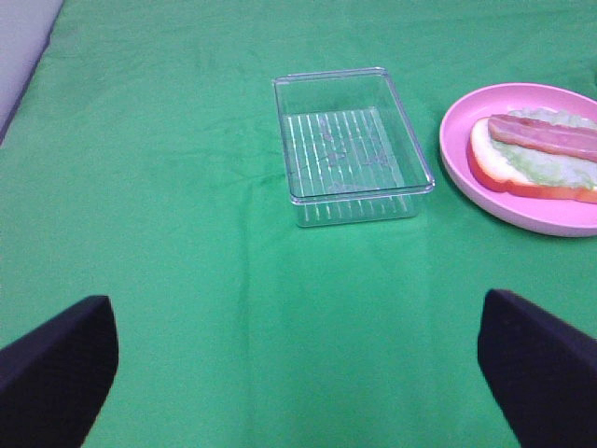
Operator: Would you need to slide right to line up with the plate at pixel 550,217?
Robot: yep
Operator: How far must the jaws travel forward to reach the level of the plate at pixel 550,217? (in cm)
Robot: 31
